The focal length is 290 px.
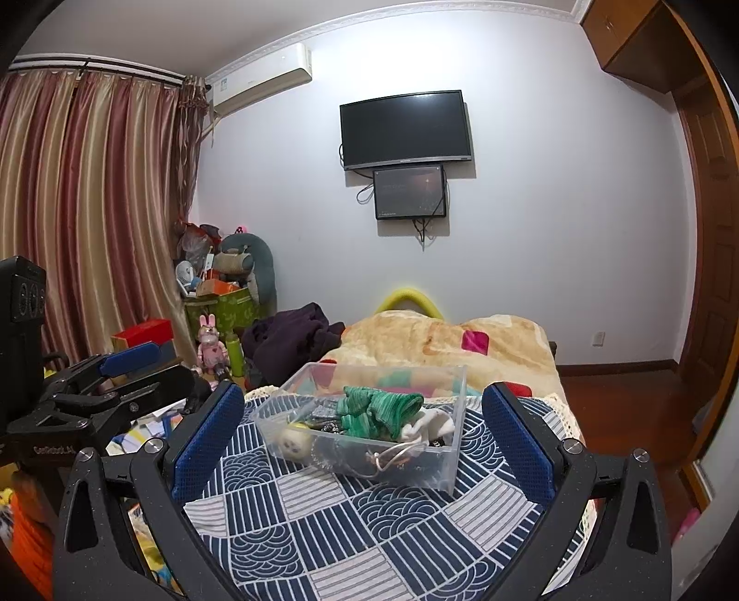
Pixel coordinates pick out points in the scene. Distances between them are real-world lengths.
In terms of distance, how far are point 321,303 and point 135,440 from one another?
141.6 cm

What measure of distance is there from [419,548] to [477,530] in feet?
0.187

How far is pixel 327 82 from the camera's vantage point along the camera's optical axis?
143.7 centimetres

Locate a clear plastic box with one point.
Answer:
[454, 444]

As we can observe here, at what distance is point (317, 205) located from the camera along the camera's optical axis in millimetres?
1696

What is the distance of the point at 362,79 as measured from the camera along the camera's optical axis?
1372 millimetres

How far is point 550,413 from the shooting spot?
302 millimetres

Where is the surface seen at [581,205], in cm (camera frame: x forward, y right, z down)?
(118.0, 125.1, -57.3)

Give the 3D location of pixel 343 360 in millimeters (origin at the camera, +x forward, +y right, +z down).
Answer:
(811, -49, 154)

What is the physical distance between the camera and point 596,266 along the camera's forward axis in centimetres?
123.7

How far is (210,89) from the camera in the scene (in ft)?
5.503

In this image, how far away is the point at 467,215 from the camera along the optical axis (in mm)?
1437

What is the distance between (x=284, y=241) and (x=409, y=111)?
1.144m

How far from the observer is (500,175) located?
4.297 ft

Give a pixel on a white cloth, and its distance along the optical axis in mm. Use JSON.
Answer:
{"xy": [429, 424], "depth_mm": 296}

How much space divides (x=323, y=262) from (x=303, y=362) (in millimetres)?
1034

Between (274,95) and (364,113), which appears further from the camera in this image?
(274,95)

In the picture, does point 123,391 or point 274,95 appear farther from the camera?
point 274,95

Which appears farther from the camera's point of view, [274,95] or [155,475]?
[274,95]
